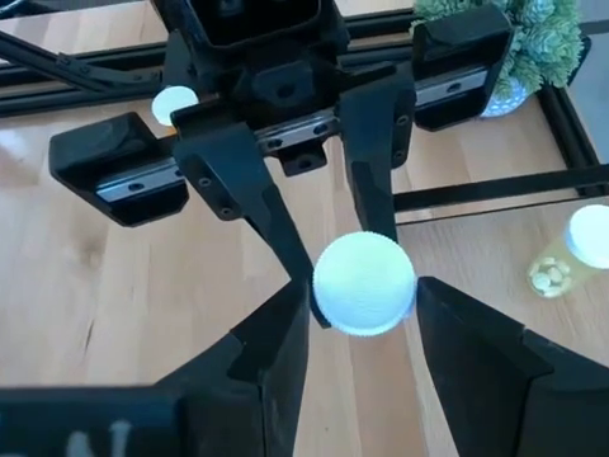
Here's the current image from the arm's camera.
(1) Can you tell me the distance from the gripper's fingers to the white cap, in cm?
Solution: Looks like 0.6 centimetres.
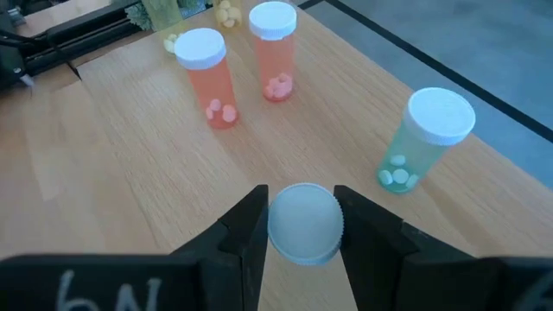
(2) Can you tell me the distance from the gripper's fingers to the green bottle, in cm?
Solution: Looks like 2.0 centimetres.
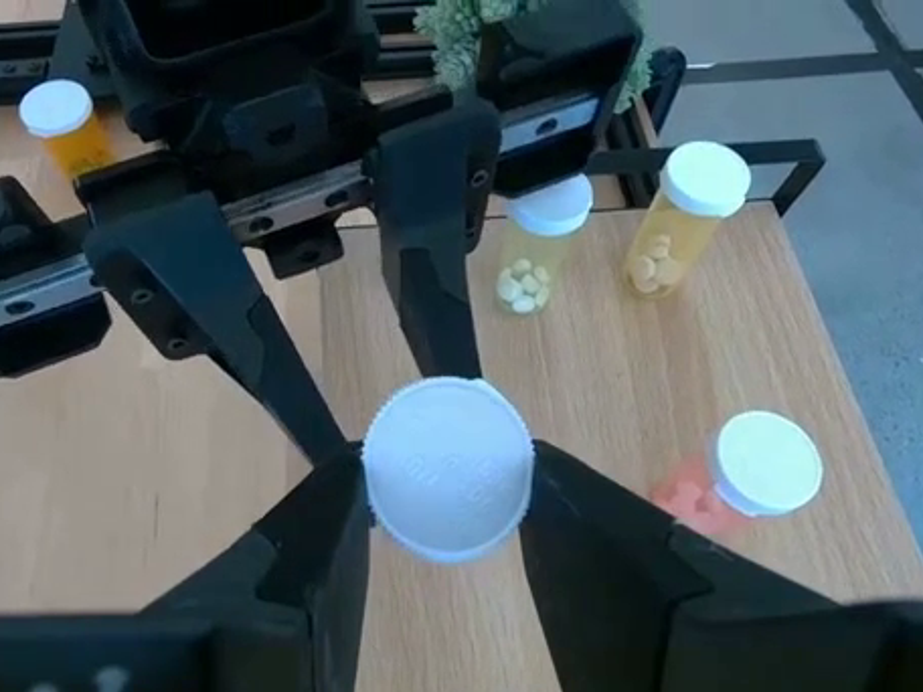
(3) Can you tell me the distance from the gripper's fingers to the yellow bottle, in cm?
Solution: Looks like 15.8 centimetres.
